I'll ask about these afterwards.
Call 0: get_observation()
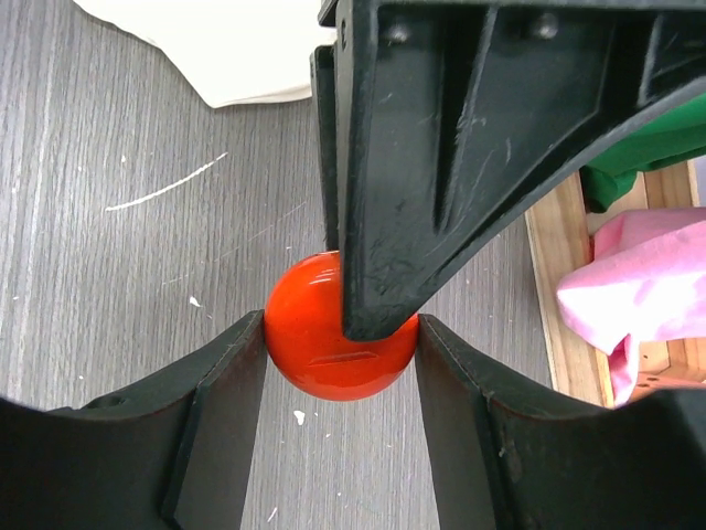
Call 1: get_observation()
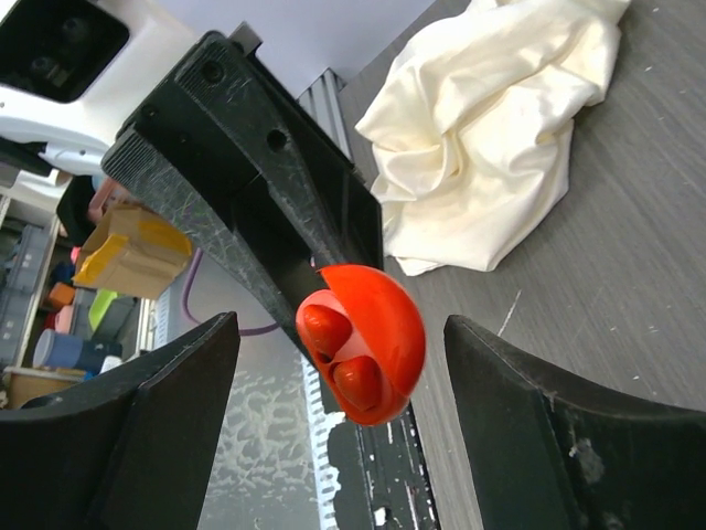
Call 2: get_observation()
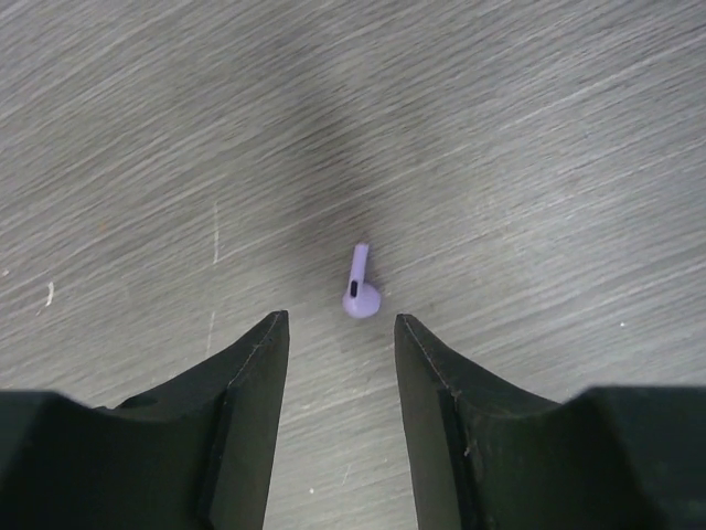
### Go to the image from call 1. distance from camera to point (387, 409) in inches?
5.2 inches.

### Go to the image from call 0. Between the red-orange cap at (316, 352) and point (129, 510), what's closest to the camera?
Point (129, 510).

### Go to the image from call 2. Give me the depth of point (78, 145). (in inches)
7.4 inches.

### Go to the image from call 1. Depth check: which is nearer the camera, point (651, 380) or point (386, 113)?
Point (651, 380).

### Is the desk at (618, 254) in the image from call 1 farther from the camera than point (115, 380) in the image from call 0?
Yep.

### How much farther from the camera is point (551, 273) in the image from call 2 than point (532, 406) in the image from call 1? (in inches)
4.4 inches.

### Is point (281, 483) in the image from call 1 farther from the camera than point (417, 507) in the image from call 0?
Yep.

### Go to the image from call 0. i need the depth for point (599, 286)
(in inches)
12.4 inches.

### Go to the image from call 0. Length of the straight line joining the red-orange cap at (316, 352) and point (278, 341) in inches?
0.5 inches.

